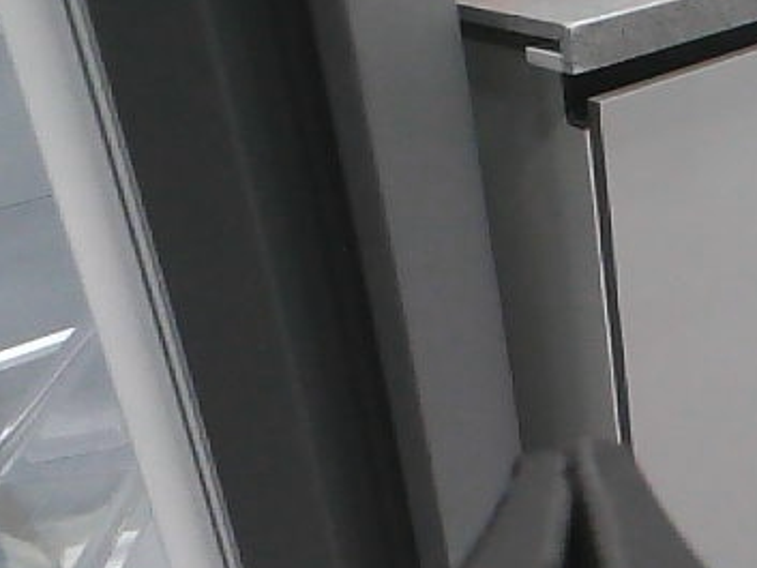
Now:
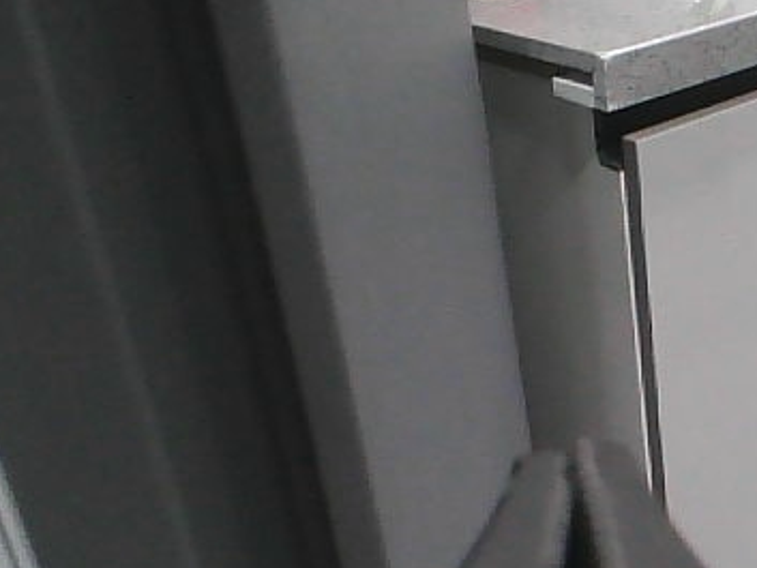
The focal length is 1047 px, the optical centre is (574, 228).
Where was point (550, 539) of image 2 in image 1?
on the gripper
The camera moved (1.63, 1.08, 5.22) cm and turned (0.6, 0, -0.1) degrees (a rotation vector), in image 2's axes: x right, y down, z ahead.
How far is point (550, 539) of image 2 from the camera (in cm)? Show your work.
In image 1: it moves with the camera, so can't triangulate
Estimated depth ≈ 9.2 cm
